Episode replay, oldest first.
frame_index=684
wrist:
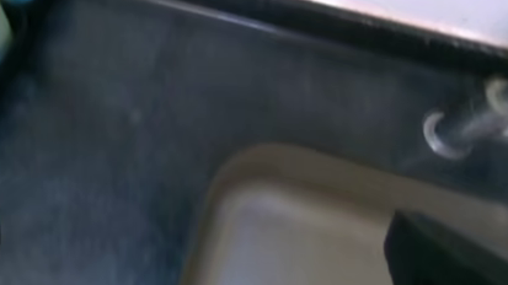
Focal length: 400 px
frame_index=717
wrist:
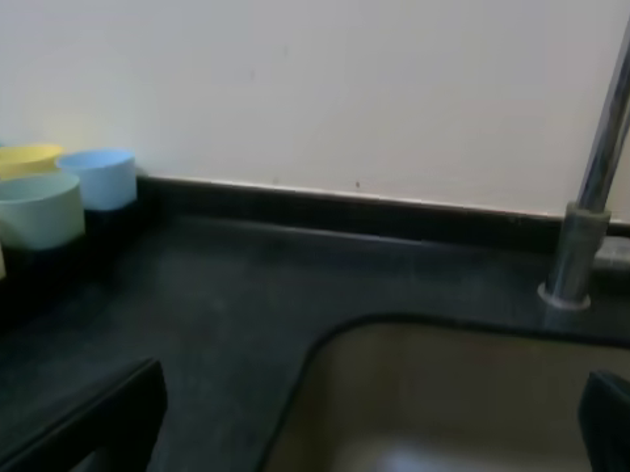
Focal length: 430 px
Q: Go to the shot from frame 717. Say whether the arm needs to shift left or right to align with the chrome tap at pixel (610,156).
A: right
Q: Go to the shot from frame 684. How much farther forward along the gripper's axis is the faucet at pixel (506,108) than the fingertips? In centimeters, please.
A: about 22.5 cm
